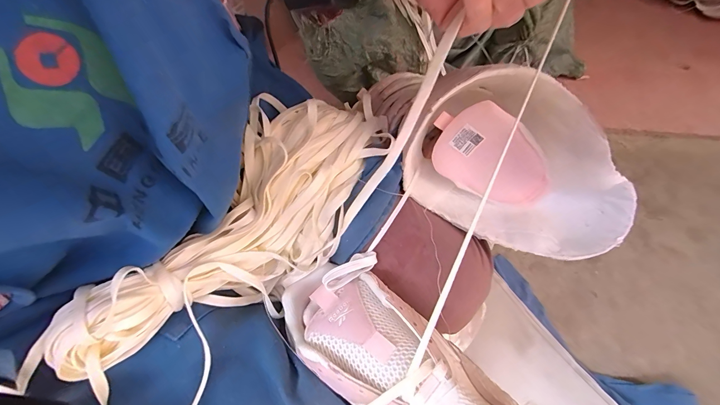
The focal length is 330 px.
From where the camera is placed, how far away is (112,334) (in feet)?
0.77

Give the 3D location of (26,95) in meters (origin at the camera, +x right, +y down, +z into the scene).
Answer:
(-0.165, -0.053, 0.162)

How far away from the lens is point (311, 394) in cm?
25.0

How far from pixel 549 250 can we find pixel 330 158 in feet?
0.69

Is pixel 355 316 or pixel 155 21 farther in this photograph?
pixel 355 316

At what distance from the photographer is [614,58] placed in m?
1.08

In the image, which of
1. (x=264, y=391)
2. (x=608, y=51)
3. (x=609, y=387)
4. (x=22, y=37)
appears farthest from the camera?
(x=608, y=51)

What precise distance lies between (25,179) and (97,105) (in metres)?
0.05

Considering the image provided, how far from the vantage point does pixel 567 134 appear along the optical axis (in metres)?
0.29

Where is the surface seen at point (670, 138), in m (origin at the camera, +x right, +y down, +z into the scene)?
(0.745, -0.154, 0.785)

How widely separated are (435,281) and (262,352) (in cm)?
15.6

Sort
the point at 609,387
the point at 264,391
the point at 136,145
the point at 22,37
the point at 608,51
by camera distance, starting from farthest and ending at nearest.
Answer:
the point at 608,51 → the point at 609,387 → the point at 264,391 → the point at 136,145 → the point at 22,37

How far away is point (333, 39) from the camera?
639 millimetres

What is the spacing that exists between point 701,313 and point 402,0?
2.821 ft

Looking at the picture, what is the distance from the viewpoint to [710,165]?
77.3cm

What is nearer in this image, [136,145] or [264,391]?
[136,145]

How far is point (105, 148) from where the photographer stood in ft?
0.67

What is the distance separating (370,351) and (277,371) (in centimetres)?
8.1

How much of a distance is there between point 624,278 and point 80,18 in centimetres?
88.8

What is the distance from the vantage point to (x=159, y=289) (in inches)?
9.72

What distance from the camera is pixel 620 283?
0.67 metres

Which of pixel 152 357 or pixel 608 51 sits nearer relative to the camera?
pixel 152 357

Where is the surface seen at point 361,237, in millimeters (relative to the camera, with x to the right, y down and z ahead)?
(1, 32, 294)
